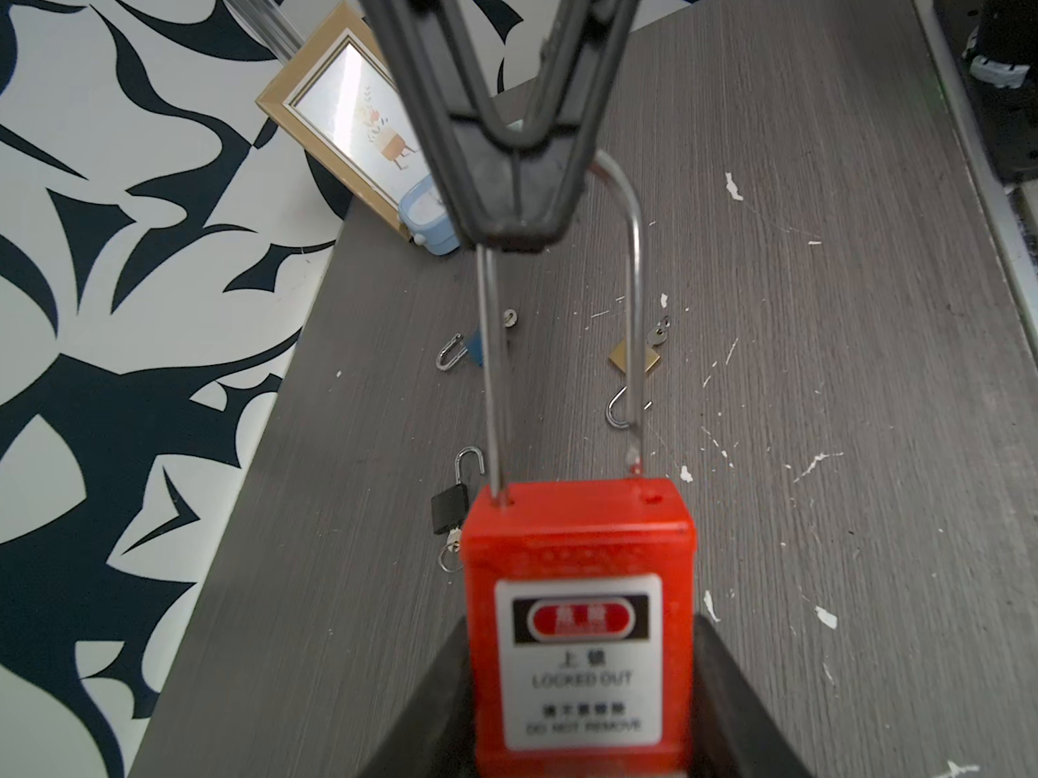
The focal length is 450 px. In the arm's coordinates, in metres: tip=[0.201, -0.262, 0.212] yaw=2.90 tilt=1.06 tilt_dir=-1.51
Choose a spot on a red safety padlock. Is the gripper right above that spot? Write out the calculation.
Red safety padlock: at (579, 553)
Spot straight below the gripper: (578, 647)
Offset right in the image ≈ 0.015 m
Offset up in the image ≈ 0.012 m
Image right, in the arm's axes = (cos(yaw), sin(yaw)) = (cos(2.90), sin(2.90)) = (-0.971, 0.239)
Image up, in the arm's axes = (-sin(yaw), cos(yaw)) = (-0.239, -0.971)
Move = offset right · image right + offset up · image up = 0.015 · (-0.971, 0.239) + 0.012 · (-0.239, -0.971) = (-0.017, -0.008) m
New position = tip + move = (0.201, -0.262) + (-0.017, -0.008) = (0.184, -0.270) m
Distance to move = √((-0.017)² + (-0.008)²) = 0.019 m
Lined up (within 0.02 m)? 0.019 < 0.02, so yes
